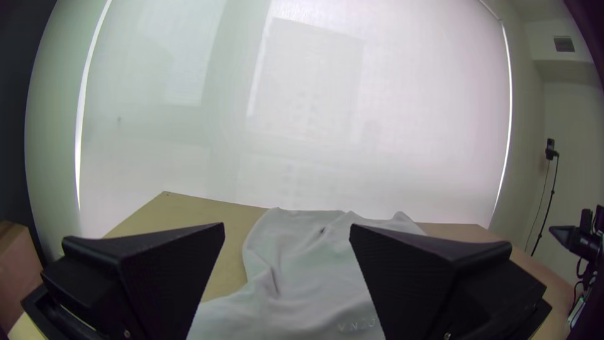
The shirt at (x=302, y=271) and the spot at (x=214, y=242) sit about 26cm from each other.
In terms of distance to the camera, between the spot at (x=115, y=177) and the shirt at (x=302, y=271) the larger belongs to the spot at (x=115, y=177).
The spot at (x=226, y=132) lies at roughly 55cm from the camera.
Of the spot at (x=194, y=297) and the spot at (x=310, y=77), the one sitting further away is the spot at (x=310, y=77).
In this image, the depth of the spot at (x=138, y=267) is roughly 4cm.
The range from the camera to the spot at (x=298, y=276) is 31cm.
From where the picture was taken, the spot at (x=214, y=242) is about 9cm away.
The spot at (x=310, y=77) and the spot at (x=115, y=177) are 66cm apart.
